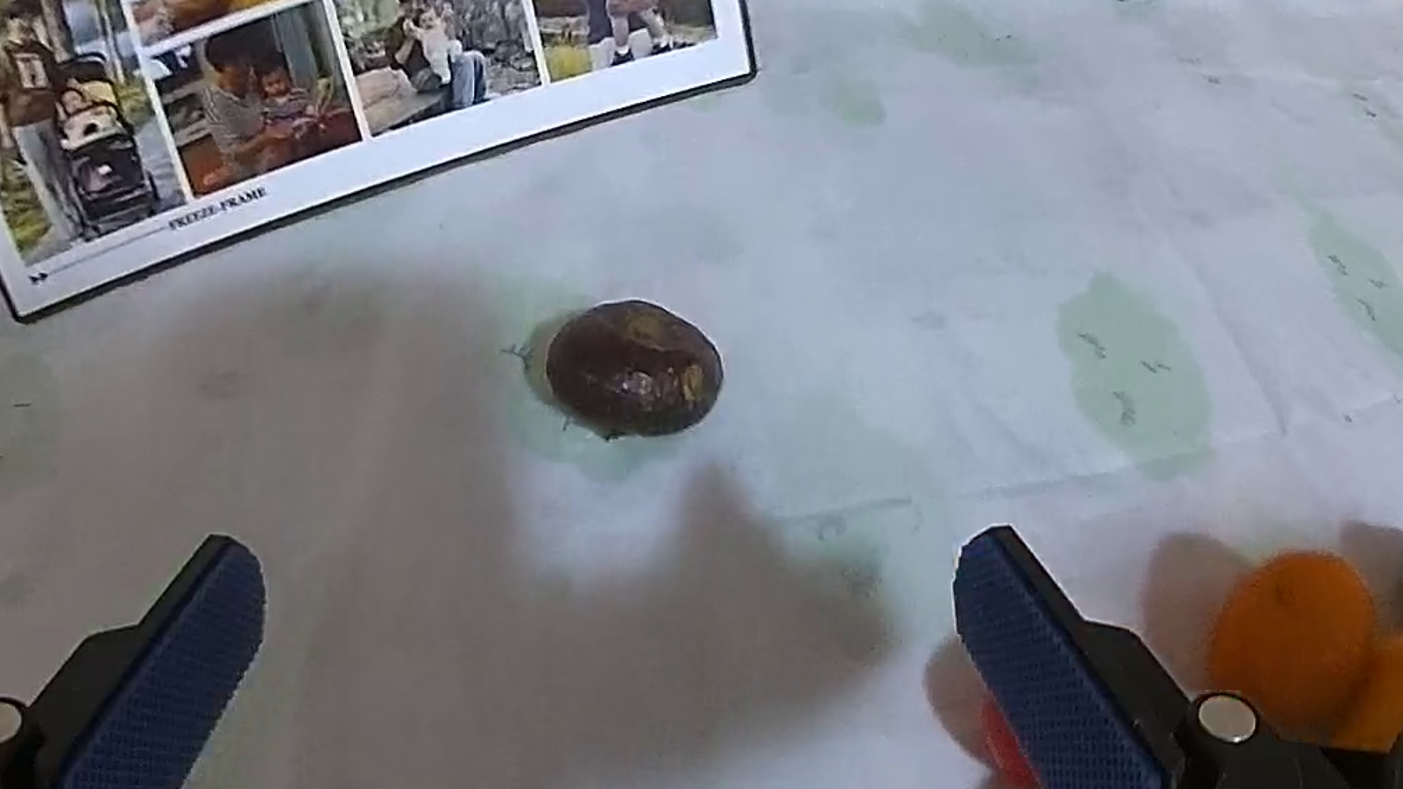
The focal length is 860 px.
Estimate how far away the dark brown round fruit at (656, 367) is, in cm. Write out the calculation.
Real span ≈ 4.1 cm
Edge pixels: (545, 371), (721, 366)
Apparent span = √((721 − 545)² + (371 − 366)²) = 176 px
Distance from the camera = focal length × real span ÷ apparent span = 860 × 4.1 ÷ 176 = 20.0 cm
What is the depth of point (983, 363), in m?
0.214
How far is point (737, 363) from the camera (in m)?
0.223
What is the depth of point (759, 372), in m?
0.221
